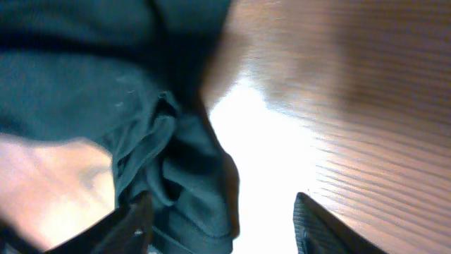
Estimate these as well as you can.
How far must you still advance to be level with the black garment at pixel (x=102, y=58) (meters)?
around 0.098 m
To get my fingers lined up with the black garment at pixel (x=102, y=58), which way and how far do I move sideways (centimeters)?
8.8 cm to the left
